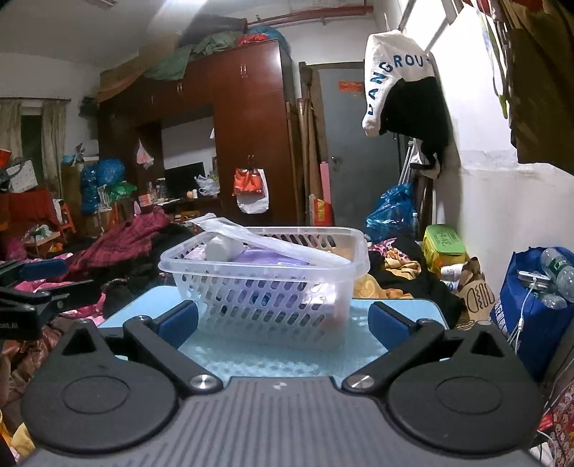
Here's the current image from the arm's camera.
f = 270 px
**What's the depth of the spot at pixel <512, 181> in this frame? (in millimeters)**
620 millimeters

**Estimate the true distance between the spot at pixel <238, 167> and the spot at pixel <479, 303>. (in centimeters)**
237.9 centimeters

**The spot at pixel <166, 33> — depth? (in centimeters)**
241.7 centimeters

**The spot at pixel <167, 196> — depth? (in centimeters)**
312.9 centimeters

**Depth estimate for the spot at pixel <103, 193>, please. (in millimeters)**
2668 millimeters

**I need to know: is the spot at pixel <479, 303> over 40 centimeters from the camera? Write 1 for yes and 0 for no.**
1

